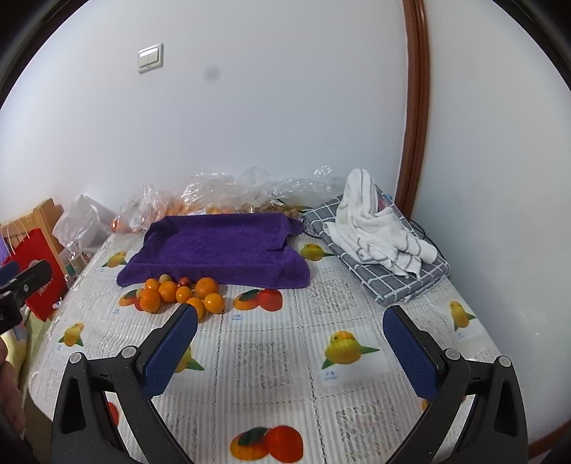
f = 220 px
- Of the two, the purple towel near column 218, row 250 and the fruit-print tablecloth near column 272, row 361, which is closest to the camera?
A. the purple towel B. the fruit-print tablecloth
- B
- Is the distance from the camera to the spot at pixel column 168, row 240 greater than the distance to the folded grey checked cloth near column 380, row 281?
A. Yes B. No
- A
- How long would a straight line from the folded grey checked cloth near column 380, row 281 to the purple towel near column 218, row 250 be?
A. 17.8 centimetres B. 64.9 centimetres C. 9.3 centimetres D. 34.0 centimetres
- D
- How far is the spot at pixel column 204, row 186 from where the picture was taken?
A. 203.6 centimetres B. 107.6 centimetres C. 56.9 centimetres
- C
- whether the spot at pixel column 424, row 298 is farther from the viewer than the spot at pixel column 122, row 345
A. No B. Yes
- B
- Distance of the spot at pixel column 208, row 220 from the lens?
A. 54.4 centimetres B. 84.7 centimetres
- A
